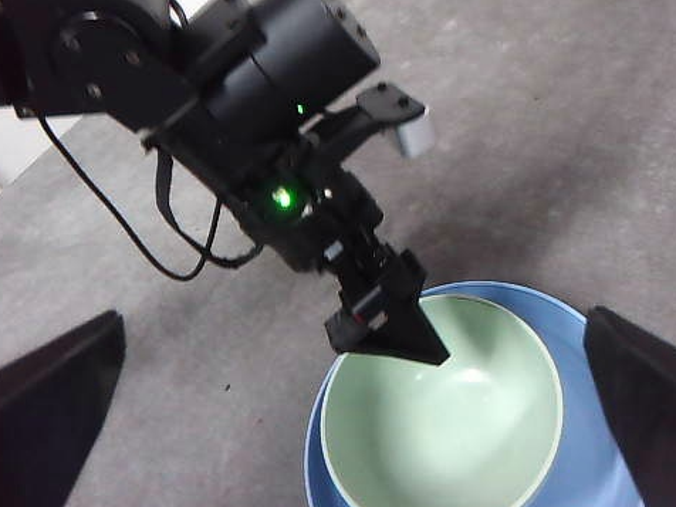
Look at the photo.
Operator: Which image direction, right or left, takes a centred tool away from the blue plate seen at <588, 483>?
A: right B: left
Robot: B: left
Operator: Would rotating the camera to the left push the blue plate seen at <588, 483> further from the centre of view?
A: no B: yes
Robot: B: yes
